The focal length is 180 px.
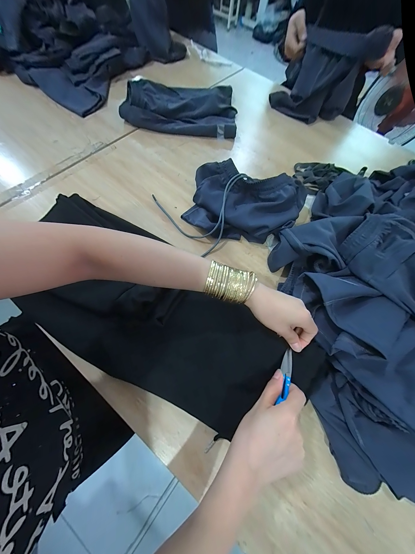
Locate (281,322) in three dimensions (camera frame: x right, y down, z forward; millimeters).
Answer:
(103, 64, 251)

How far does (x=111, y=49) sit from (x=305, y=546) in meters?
1.369

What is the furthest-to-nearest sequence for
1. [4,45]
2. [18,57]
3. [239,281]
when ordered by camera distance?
[4,45] → [18,57] → [239,281]

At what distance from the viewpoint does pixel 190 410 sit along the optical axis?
0.300m

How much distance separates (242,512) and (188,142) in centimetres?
79.8

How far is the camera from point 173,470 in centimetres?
29.1

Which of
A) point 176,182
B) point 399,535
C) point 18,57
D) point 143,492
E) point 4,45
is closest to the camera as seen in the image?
point 399,535

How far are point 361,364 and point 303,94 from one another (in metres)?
0.884

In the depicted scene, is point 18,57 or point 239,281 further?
point 18,57

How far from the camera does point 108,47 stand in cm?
64.0

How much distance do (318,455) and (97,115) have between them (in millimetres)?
1052

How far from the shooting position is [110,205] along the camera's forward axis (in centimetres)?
48.4

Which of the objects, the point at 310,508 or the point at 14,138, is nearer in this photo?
the point at 310,508

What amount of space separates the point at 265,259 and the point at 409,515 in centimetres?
49.4

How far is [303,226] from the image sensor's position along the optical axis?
0.407 m

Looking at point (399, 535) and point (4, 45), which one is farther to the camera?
point (4, 45)

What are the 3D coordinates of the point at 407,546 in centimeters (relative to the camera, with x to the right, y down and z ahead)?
(31.2, 41.9, 27.9)

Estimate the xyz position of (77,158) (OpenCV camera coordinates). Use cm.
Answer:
(-38.4, -35.2, 53.1)

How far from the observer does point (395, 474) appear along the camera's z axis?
0.257 metres

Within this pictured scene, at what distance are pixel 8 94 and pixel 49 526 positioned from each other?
68.63 inches

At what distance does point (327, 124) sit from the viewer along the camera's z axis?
0.667 metres

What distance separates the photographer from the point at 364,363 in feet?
0.916

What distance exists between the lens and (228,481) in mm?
195
